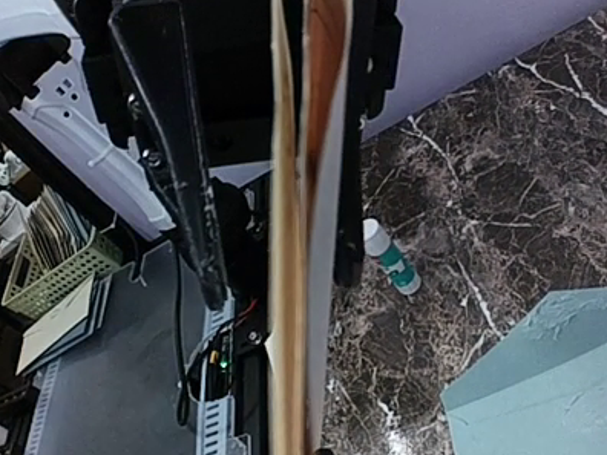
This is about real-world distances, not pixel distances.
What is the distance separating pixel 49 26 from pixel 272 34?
0.796 feet

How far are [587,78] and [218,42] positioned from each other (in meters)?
0.518

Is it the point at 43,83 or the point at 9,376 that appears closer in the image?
the point at 43,83

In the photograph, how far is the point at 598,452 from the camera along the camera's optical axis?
293 mm

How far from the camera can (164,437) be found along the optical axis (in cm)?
54.1

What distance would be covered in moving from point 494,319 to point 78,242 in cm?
68.7

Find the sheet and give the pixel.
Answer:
[304, 216]

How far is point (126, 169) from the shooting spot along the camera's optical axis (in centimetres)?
48.5

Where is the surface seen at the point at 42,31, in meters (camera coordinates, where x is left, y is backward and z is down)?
(0.179, -0.311, -0.132)

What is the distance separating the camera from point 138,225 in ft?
2.719

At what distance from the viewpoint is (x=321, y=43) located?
0.120 metres

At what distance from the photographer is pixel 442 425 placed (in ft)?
1.249

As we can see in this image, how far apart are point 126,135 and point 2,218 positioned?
1.258 metres

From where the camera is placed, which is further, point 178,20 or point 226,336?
point 226,336

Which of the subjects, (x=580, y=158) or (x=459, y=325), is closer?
(x=459, y=325)

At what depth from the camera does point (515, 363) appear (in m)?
0.372

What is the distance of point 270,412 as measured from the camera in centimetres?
49.0

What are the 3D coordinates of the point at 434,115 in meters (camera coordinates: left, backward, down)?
(-0.165, -0.637, -0.140)
